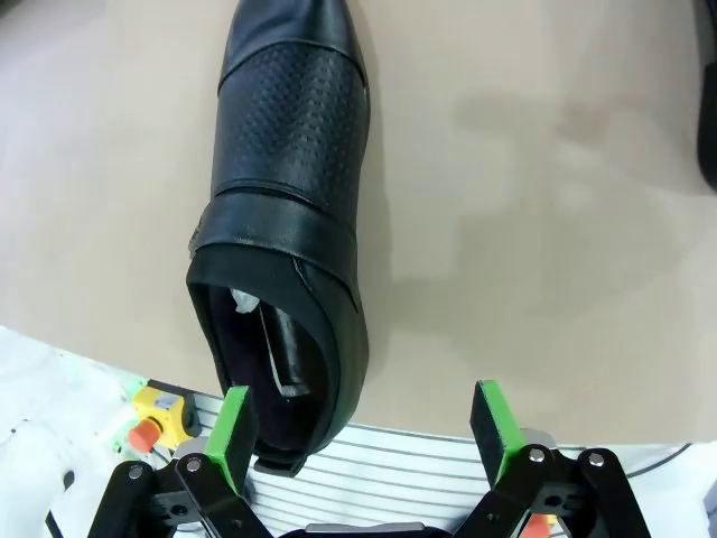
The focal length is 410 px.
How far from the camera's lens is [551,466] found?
3.50 inches

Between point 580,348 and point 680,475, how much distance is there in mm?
335

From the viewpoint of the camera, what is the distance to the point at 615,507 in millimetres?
69

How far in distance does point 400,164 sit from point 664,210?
0.159 metres

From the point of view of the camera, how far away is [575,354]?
0.230 meters

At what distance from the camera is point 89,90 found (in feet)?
0.817

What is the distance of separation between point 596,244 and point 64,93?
41.3 cm

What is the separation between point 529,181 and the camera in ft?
0.669

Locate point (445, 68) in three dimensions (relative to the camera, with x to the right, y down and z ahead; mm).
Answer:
(46, -111, 194)

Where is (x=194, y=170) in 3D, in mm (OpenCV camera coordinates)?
(-109, -71, 250)

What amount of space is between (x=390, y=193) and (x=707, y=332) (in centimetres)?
23.4

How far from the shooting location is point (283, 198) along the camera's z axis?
16.1 centimetres

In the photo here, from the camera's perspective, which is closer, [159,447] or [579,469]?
[579,469]

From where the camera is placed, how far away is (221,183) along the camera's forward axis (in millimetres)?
172

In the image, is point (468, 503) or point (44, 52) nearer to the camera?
point (44, 52)

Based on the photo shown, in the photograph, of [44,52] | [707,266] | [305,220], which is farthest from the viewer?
[44,52]

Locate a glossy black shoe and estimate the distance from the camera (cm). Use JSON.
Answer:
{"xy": [292, 179], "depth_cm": 16.4}

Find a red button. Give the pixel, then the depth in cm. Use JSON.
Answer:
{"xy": [143, 436], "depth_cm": 45.3}

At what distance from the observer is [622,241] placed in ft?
0.656
